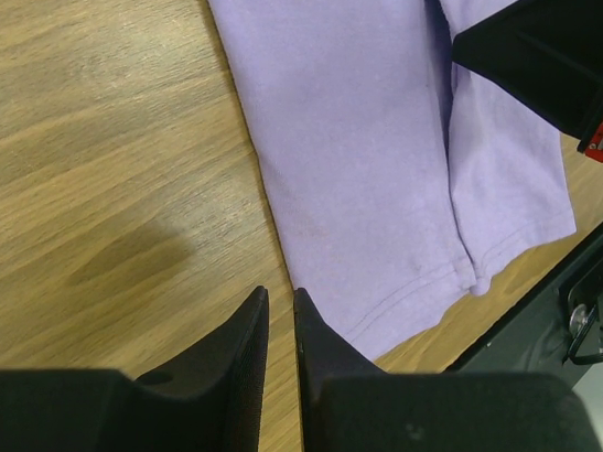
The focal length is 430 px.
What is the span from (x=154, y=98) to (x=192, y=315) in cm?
9.2

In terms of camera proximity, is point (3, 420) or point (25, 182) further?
point (25, 182)

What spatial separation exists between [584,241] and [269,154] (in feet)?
1.090

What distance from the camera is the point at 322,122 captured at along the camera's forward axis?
20.8cm

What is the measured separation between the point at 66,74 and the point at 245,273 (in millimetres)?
106

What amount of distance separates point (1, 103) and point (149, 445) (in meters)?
0.144

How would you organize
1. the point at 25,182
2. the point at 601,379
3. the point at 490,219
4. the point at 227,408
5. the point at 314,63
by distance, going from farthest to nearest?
the point at 601,379, the point at 490,219, the point at 314,63, the point at 25,182, the point at 227,408

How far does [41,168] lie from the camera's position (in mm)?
150

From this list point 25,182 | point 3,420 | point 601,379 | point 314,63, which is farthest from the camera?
point 601,379

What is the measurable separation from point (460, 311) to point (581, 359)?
0.181 meters

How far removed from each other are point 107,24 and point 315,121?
9.5 centimetres

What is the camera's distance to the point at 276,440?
22.6 centimetres

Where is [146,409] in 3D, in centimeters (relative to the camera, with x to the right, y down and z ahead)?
(-1.5, 1.8, 4.2)

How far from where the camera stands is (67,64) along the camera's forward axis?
5.94 inches

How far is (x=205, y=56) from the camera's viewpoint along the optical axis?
177 millimetres

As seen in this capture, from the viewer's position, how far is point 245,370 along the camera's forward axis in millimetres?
89

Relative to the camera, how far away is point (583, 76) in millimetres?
173

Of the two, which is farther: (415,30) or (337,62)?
(415,30)

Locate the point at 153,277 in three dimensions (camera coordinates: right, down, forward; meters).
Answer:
(-0.061, 0.021, 0.178)

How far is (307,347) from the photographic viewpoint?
9.1cm

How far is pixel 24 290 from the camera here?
0.500 feet

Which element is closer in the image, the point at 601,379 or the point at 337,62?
the point at 337,62

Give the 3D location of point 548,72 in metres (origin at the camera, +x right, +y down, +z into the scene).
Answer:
(0.104, -0.065, 0.184)
